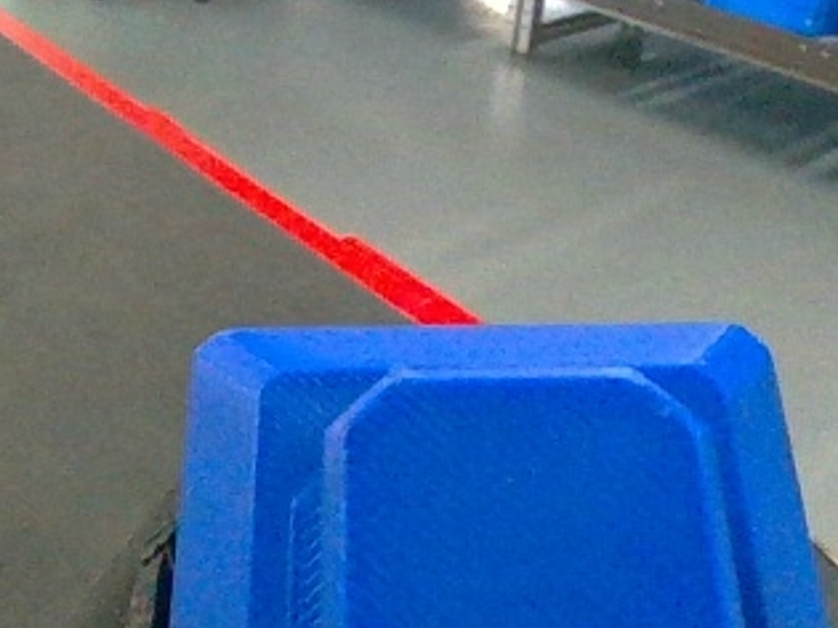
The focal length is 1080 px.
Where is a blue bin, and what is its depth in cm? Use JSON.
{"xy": [496, 581], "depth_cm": 6.5}
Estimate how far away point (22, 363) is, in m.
0.597
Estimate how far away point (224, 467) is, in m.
0.075
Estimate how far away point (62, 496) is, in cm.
50.7
